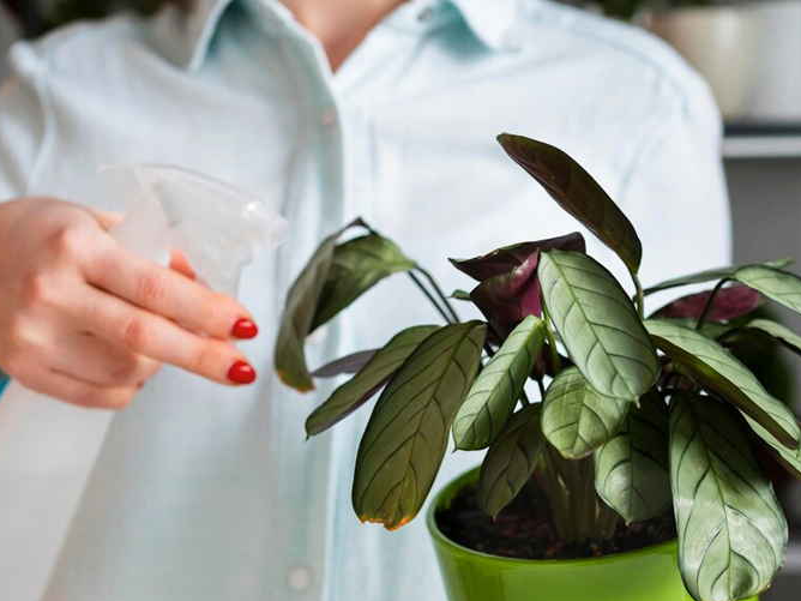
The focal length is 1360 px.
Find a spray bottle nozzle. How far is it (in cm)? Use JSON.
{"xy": [190, 221], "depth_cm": 58.5}
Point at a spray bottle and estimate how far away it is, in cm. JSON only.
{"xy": [60, 438], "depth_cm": 65.6}
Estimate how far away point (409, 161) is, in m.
0.775
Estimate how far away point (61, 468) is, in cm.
66.3
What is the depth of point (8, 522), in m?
0.674
